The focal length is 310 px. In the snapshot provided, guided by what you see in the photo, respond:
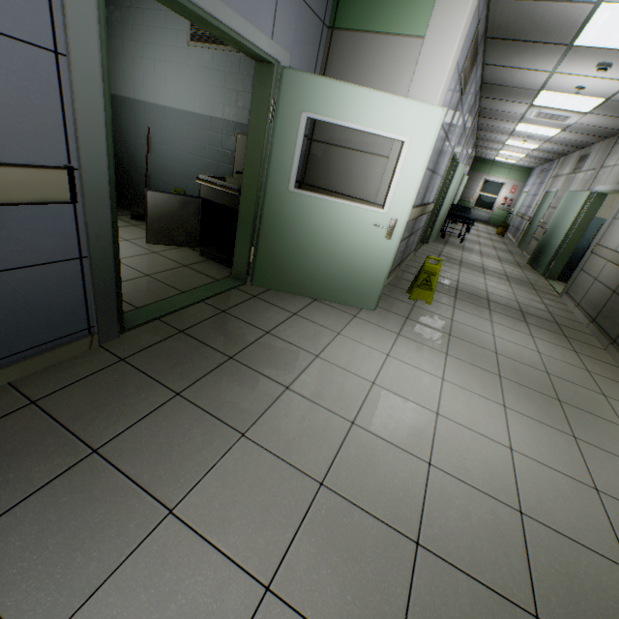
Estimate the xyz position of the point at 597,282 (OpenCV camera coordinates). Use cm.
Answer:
(478, -44, 514)

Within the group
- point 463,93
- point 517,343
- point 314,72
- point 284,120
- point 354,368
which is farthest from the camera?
point 463,93

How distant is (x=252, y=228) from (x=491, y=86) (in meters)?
5.81

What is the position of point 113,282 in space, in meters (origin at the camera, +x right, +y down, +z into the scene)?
(-1.30, -0.18, 2.05)

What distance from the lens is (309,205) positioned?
3.09 metres

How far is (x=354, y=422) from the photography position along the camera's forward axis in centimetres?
202

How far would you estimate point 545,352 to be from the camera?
3680 mm

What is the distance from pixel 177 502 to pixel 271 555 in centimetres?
46

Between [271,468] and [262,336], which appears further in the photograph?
[262,336]

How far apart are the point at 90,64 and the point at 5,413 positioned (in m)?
1.78

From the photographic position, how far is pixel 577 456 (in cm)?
219

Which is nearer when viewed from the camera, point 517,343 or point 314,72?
point 314,72

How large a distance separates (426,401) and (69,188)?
103 inches

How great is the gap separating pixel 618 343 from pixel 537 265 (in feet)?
16.0

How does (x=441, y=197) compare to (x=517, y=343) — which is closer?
(x=517, y=343)

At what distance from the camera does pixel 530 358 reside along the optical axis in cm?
345

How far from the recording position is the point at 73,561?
3.67 ft

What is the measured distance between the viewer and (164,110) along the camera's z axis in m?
4.21

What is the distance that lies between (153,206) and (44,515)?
10.4 feet

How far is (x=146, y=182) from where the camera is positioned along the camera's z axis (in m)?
4.61

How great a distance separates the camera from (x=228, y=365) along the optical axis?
225 cm

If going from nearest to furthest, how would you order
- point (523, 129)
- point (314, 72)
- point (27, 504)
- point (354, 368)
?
point (27, 504) → point (354, 368) → point (314, 72) → point (523, 129)

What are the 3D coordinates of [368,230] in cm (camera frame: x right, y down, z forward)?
(61, -81, 319)
